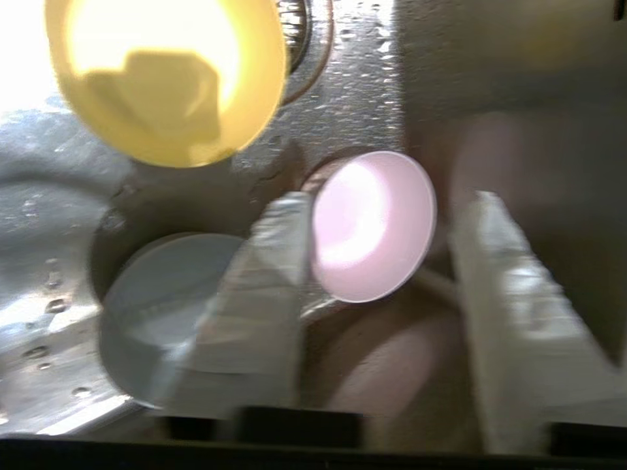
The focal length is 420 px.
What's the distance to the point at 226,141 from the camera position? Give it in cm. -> I'd estimate 28.5 cm.
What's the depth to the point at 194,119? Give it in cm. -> 28.3 cm.
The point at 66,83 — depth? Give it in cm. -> The camera is 23.8 cm from the point at 66,83.
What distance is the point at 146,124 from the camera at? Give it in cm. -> Close to 26.9 cm.
